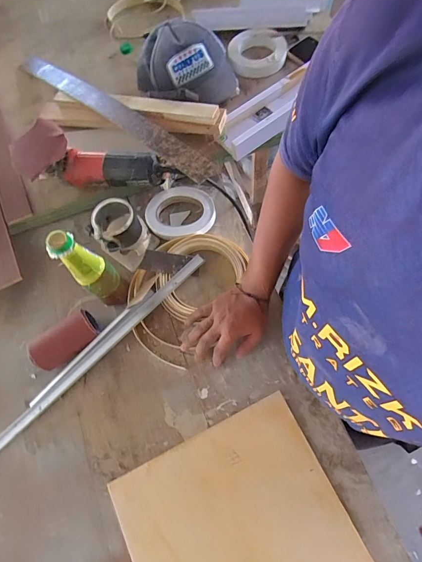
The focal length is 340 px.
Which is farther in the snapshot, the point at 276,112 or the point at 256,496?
the point at 276,112

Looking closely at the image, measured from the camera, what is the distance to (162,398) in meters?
0.578

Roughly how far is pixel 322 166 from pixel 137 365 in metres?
0.455

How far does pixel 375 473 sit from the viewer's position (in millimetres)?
1183

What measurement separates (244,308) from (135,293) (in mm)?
213

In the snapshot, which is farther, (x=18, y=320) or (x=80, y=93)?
(x=80, y=93)

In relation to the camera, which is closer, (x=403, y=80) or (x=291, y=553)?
(x=403, y=80)

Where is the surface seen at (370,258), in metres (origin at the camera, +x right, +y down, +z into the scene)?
(0.116, -0.016, 0.245)

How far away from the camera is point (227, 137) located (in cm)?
67.9

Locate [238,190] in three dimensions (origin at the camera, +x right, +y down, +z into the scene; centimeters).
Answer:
(11.5, -37.1, 140.0)

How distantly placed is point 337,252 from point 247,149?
0.467 metres

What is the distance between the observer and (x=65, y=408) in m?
0.582

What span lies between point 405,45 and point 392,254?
4.99 inches

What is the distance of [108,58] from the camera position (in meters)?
0.841

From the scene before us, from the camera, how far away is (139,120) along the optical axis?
0.671m

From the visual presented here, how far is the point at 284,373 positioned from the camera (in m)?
0.564

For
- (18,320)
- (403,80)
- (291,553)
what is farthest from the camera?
(18,320)

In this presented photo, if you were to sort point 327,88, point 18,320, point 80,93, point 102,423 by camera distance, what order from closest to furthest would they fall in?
point 327,88 → point 102,423 → point 18,320 → point 80,93

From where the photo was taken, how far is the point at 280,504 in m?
0.493

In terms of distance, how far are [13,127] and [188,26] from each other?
1.460 feet

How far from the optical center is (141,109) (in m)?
0.686

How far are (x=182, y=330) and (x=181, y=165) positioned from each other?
293 millimetres

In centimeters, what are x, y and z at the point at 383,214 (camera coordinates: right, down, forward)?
(11.6, -4.4, 22.6)
